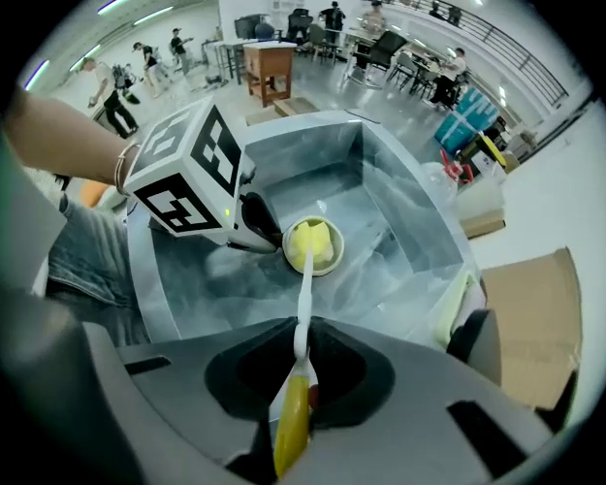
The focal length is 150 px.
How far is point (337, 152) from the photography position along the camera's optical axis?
30.6cm

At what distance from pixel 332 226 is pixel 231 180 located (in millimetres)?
164

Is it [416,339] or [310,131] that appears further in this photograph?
[310,131]

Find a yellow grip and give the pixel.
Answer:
(291, 427)

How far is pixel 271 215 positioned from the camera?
0.21 m

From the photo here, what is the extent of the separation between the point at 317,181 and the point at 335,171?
0.202 ft

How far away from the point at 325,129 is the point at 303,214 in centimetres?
17.0

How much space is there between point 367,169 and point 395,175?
0.07 meters

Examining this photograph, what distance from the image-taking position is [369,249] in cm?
29.9

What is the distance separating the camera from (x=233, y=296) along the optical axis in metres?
0.24

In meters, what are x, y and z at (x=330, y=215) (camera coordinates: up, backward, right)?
(0.057, -0.305, 0.058)

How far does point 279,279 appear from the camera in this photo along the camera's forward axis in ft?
0.85

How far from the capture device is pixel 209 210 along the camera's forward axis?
0.280 ft

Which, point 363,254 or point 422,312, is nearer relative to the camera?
point 422,312

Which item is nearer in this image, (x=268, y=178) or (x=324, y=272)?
(x=324, y=272)

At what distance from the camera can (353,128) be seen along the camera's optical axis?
24.8 cm

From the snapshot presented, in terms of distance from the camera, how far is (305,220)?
0.22 metres

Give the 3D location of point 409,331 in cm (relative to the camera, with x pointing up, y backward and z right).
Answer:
(-11.0, -13.9, 13.2)
